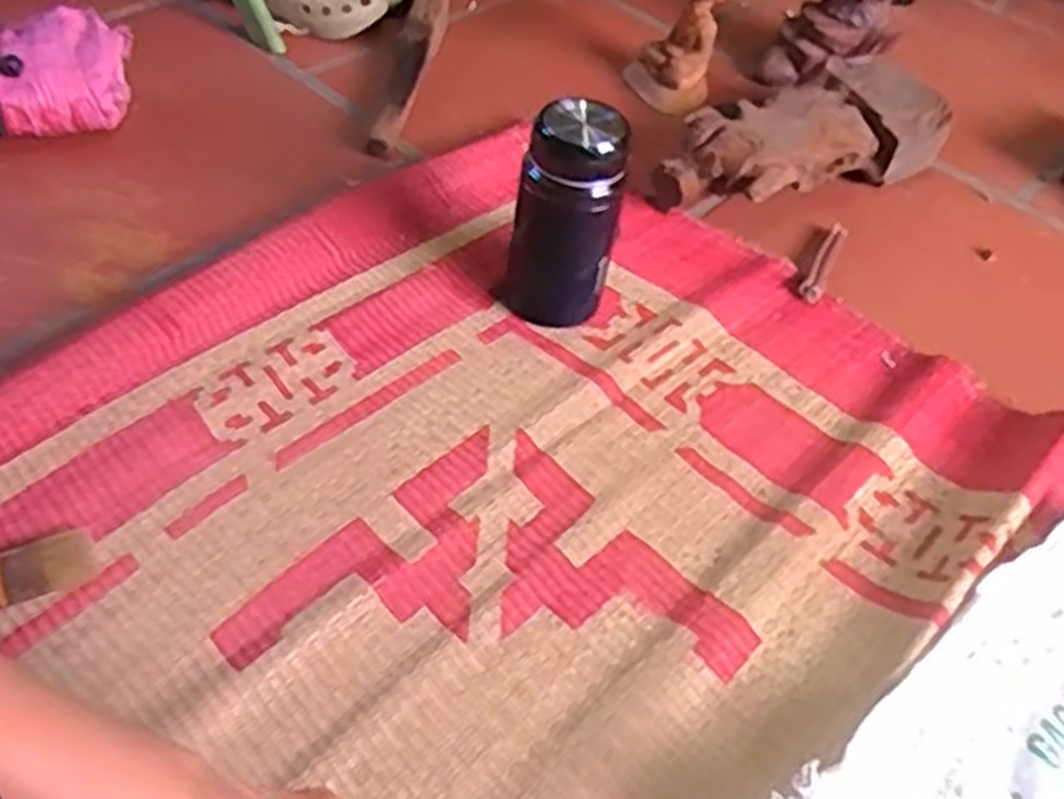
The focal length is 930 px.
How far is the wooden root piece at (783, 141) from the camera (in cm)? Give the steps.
Edges: (657, 166), (951, 124)
Physical span ≈ 35.3 cm
Span in pixels = √((951 - 657)² + (166 - 124)²) = 297 px
Depth = focal length · physical span / span in pixels = 930 · 35.3 / 297 = 110.5 cm
